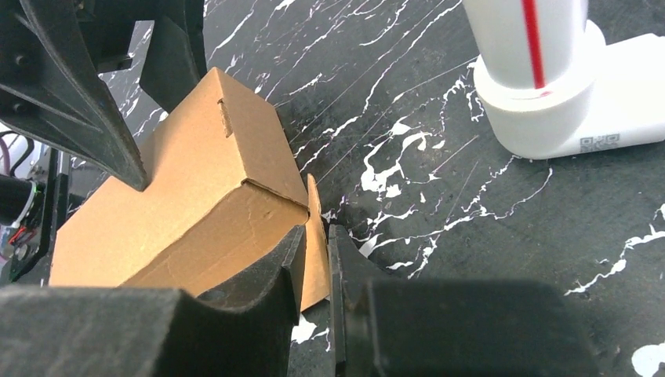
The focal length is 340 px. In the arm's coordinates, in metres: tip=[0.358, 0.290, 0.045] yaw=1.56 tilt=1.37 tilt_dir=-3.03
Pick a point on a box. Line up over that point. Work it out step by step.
Box: at (188, 204)
Going straight down, the gripper lands at: (345, 247)
Error right in the image ≈ -0.058 m
Error up in the image ≈ 0.019 m
Image right, in the arm's axes = (cos(yaw), sin(yaw)) = (cos(1.56), sin(1.56)) = (0.011, 1.000)
Image up, in the arm's axes = (-sin(yaw), cos(yaw)) = (-1.000, 0.011)
Move = error right × image right + error up × image up = -0.058 × (0.011, 1.000) + 0.019 × (-1.000, 0.011) = (-0.020, -0.058) m
Target = tip + move = (0.358, 0.290) + (-0.020, -0.058) = (0.338, 0.232) m
Length of the move = √((-0.020)² + (-0.058)²) = 0.061 m
Lined up before moving (within 0.02 m)? 0.061 ≥ 0.02, so no
